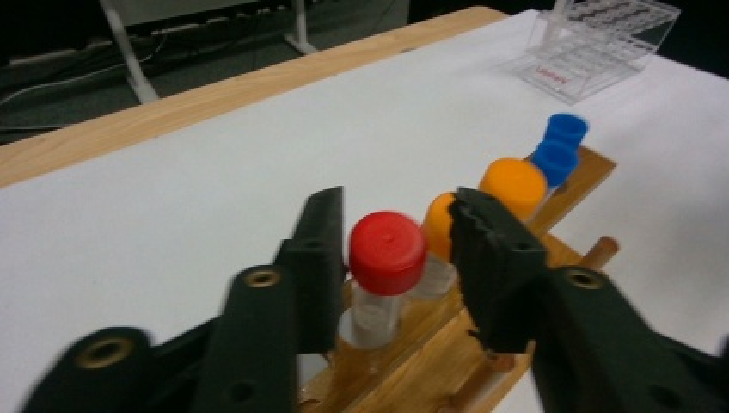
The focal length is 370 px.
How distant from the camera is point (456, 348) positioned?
0.20m

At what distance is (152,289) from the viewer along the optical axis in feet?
0.76

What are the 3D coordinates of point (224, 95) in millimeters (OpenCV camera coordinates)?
(-159, -127, 423)

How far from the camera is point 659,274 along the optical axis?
257 millimetres

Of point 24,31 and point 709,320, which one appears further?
point 24,31

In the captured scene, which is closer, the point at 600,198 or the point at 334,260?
the point at 334,260

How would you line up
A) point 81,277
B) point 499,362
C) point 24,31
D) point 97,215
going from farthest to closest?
point 24,31
point 97,215
point 81,277
point 499,362

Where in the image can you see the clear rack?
(600,40)

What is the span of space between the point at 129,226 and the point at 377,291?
0.802 ft

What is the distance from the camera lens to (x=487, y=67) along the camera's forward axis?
18.05 inches

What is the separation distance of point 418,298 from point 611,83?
0.45m

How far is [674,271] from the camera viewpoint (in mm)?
259

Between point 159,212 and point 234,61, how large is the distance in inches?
65.70

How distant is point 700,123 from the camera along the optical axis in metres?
0.39

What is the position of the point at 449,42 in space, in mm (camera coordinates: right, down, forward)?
(116, -225, 508)

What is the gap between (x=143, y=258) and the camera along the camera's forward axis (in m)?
0.24

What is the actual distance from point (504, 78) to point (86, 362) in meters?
0.47

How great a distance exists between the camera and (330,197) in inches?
3.71
